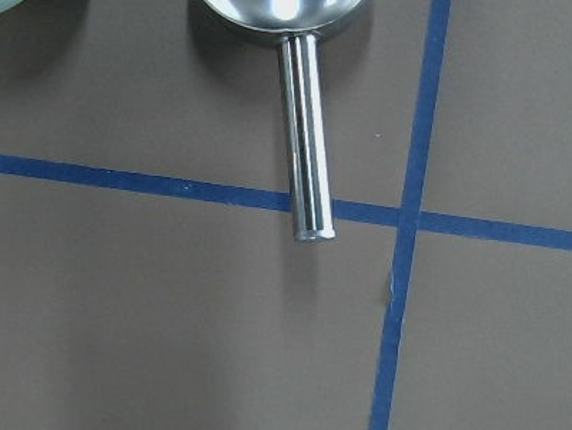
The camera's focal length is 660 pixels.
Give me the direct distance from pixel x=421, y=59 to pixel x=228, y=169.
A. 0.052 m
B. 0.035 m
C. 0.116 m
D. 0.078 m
C.
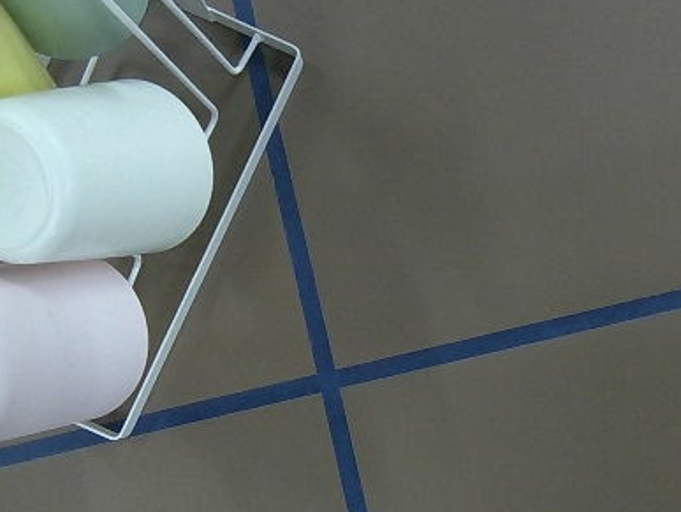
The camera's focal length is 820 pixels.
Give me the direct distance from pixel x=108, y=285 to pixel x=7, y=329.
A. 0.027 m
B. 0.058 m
B.
